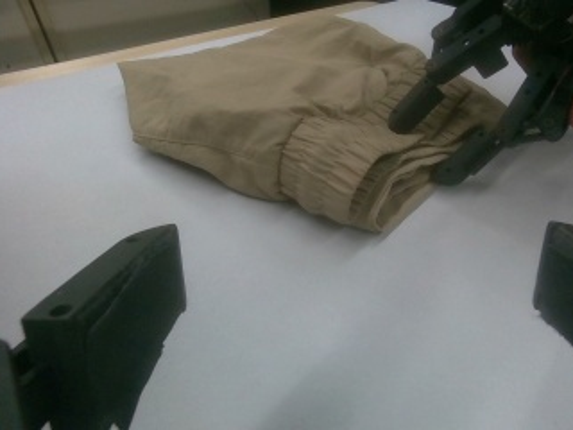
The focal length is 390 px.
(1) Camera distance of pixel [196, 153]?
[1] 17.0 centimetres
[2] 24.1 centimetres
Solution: [2] 24.1 centimetres
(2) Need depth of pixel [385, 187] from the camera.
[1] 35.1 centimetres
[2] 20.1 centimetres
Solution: [2] 20.1 centimetres
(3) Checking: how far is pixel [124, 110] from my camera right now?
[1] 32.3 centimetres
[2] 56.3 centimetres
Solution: [1] 32.3 centimetres
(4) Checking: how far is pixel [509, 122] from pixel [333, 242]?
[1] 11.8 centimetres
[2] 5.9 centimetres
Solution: [1] 11.8 centimetres
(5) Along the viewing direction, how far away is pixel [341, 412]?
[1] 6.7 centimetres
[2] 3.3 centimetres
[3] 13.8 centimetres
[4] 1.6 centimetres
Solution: [3] 13.8 centimetres
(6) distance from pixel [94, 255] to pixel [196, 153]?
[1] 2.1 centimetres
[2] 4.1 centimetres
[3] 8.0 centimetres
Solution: [3] 8.0 centimetres
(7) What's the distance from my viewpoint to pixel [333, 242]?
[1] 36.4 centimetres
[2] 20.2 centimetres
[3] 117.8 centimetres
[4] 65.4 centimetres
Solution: [2] 20.2 centimetres
